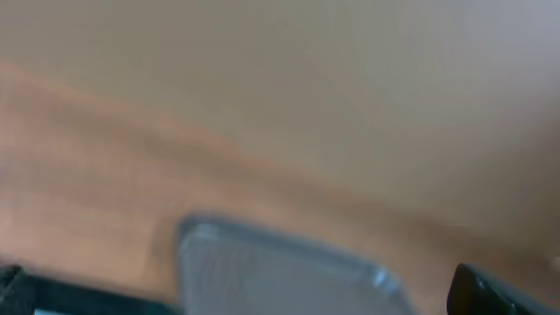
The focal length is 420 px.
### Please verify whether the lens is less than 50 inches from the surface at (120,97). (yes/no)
Yes.

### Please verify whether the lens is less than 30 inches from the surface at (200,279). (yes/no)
Yes.

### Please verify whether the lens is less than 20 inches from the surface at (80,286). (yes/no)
Yes.

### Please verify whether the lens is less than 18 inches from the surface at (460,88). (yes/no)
No.

